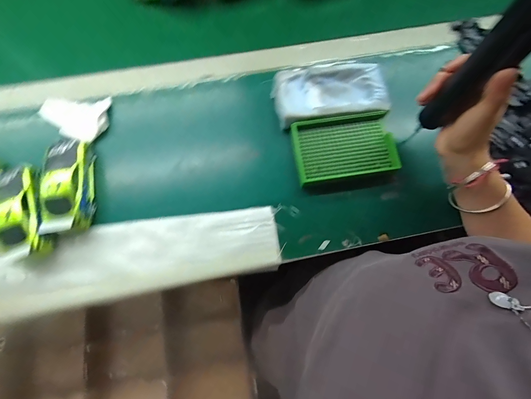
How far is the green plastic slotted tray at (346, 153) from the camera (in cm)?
36.9
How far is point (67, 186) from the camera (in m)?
0.32
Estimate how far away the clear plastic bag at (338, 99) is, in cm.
38.1
